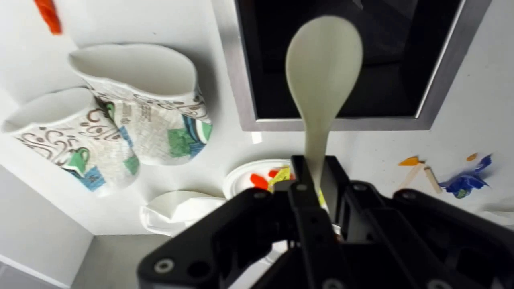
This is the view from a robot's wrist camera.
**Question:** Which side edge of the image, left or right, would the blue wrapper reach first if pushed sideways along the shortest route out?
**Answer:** Right.

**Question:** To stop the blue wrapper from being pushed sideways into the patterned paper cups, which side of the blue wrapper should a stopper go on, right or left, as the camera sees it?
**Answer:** Left.

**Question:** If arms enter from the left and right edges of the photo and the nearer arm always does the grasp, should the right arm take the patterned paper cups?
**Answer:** No.

